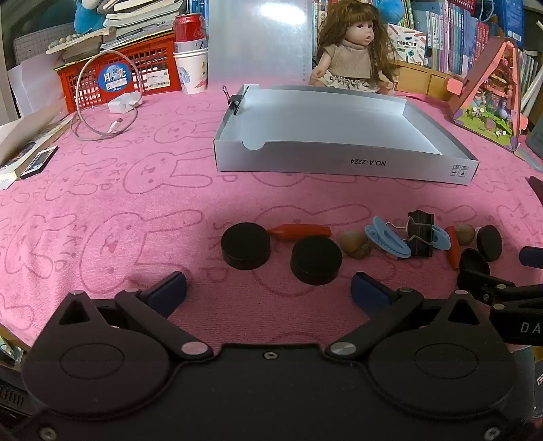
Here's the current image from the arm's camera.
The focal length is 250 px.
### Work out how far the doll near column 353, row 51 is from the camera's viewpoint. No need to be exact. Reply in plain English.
The camera depth at the doll near column 353, row 51 is 0.43 meters.

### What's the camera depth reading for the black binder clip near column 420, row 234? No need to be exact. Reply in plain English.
The distance between the camera and the black binder clip near column 420, row 234 comes out to 0.16 meters.

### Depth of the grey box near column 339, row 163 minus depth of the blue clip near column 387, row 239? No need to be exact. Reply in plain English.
From the camera, the grey box near column 339, row 163 is more distant than the blue clip near column 387, row 239 by 0.07 meters.

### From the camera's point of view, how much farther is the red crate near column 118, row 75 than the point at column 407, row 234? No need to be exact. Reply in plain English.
The difference in camera distance, the red crate near column 118, row 75 minus the point at column 407, row 234, is 0.32 meters.

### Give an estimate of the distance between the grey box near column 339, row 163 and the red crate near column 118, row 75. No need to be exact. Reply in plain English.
distance from the grey box near column 339, row 163 to the red crate near column 118, row 75 is roughly 0.60 meters

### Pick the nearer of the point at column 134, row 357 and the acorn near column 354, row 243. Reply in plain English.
The point at column 134, row 357 and the acorn near column 354, row 243 differ in depth, and the closer of them is the point at column 134, row 357.

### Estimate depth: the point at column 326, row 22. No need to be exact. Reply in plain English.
From where the picture was taken, the point at column 326, row 22 is about 0.40 meters away.

